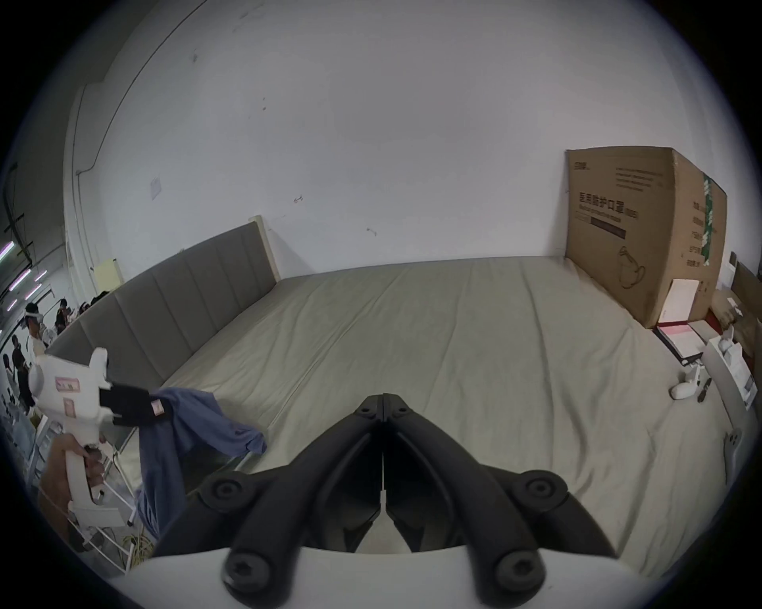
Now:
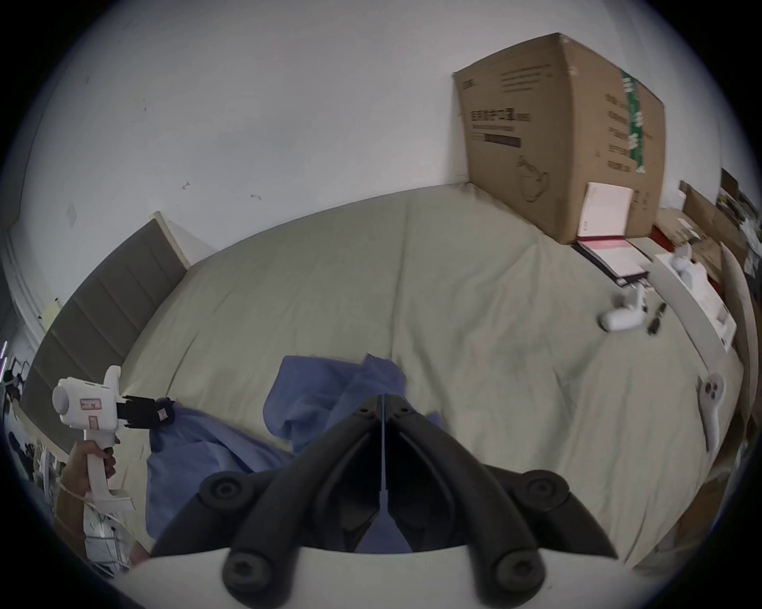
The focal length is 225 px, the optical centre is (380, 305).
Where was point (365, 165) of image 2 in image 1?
[482, 225]
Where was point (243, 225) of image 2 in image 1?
[351, 255]
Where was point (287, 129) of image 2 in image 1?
[416, 174]
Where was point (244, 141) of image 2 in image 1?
[370, 174]
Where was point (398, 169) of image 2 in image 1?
[509, 236]
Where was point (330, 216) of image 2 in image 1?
[448, 269]
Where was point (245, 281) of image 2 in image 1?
[373, 316]
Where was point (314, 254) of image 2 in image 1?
[449, 307]
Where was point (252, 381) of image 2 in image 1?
hidden
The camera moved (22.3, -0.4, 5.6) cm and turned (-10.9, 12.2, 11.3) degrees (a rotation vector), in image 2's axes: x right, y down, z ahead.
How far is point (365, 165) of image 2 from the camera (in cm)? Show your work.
Same point in image 1: (482, 225)
Lens distortion: too large to triangulate
Depth by eye ≈ 78.8 cm
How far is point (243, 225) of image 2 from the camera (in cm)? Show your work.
Same point in image 1: (351, 255)
Lens distortion: too large to triangulate
Depth by eye ≈ 88.6 cm
